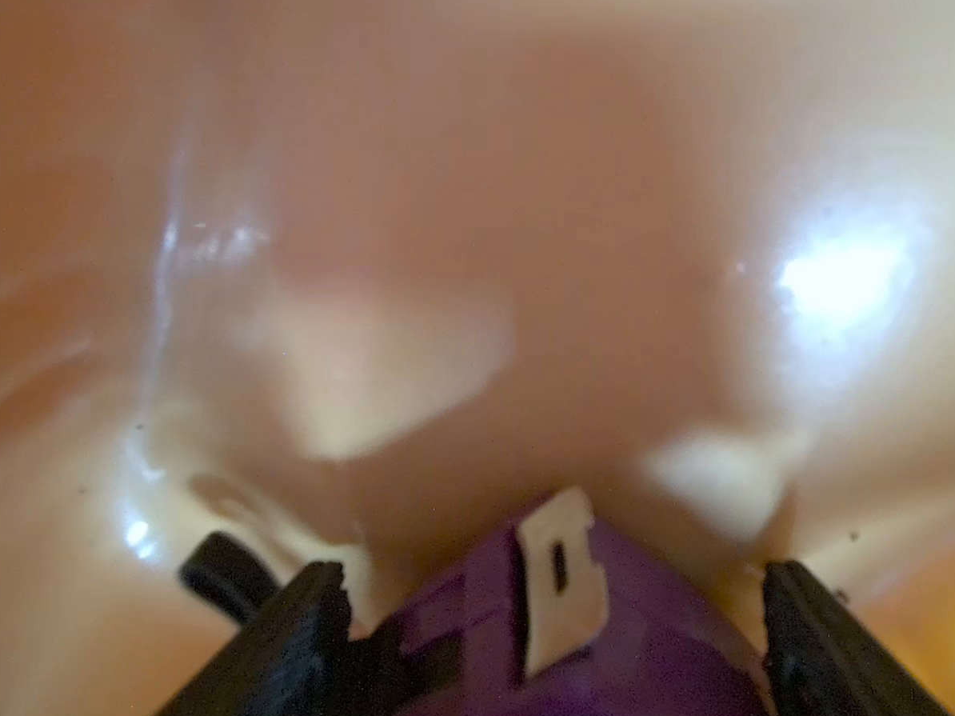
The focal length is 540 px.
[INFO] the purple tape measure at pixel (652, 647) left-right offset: Right by 1.4 centimeters
